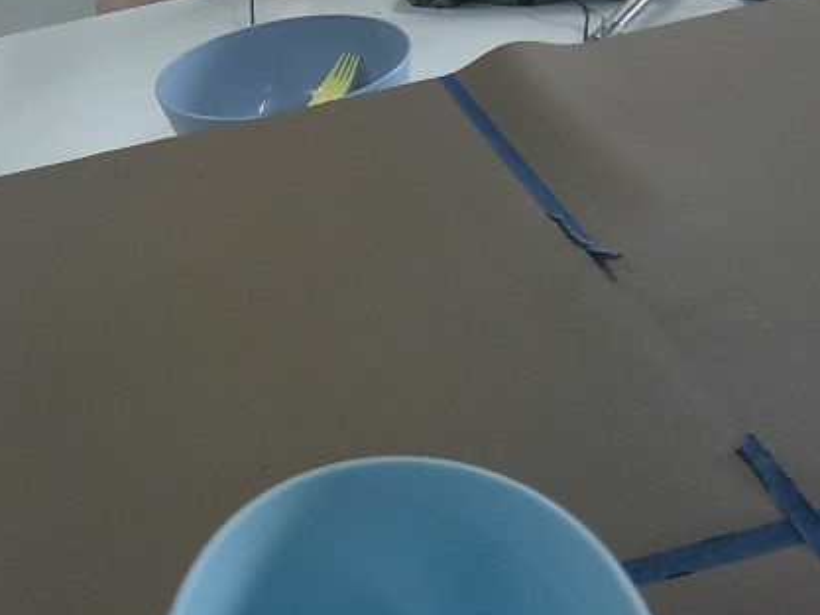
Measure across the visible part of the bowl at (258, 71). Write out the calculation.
Real span ≈ 19.5 cm
Edges: (158, 93), (407, 37)
Span in pixels = sqrt((407 - 158)^2 + (93 - 37)^2) = 255 px
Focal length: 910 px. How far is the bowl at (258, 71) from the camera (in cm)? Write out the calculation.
Depth = focal length * real span / span in pixels = 910 * 19.5 / 255 = 69.6 cm
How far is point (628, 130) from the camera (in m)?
0.507
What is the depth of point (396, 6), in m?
1.032
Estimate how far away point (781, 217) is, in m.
0.420
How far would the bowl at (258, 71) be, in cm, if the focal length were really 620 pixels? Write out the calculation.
Depth = focal length * real span / span in pixels = 620 * 19.5 / 255 = 47.4 cm
